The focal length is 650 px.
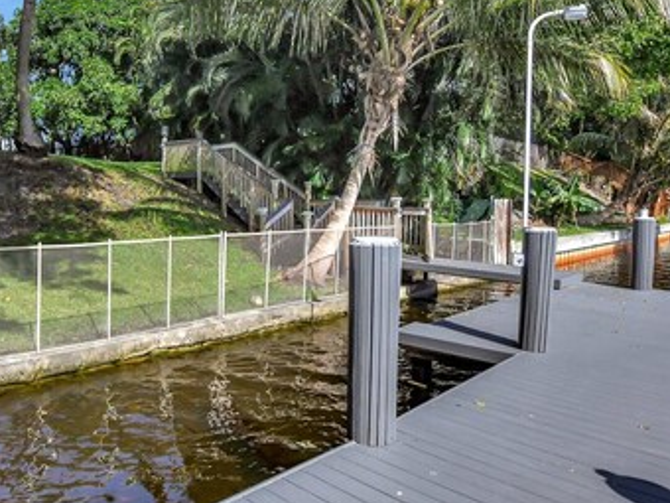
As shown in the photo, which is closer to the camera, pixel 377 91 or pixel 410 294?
pixel 377 91

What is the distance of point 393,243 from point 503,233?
15.6m

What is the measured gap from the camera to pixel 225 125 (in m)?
23.2

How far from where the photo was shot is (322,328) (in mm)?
13440

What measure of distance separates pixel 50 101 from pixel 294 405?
25577 mm

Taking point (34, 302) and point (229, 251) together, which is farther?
point (229, 251)

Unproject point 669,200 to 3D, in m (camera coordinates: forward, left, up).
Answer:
(46.56, -21.61, 3.59)

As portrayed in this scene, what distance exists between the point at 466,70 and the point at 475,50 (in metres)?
5.28

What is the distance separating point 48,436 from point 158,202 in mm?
10661

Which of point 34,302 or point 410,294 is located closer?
point 34,302

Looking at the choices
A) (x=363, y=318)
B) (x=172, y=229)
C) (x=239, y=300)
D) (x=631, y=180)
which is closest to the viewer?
(x=363, y=318)

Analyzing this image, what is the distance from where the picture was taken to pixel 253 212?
18.2 metres

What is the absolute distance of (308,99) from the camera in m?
23.3

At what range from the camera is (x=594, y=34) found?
1973 centimetres

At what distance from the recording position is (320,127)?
70.7ft

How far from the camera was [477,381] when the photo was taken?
7494mm

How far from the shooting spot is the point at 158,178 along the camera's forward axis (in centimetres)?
1885

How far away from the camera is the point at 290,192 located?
62.3 feet

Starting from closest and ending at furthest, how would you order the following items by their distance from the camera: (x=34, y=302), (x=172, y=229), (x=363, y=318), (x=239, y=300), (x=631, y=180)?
(x=363, y=318)
(x=34, y=302)
(x=239, y=300)
(x=172, y=229)
(x=631, y=180)

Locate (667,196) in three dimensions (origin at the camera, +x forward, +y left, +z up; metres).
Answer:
(45.42, -20.98, 3.76)

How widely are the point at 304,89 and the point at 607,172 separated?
88.9ft

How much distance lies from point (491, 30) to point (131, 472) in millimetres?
11717

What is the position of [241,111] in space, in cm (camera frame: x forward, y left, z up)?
(2144, 318, 474)
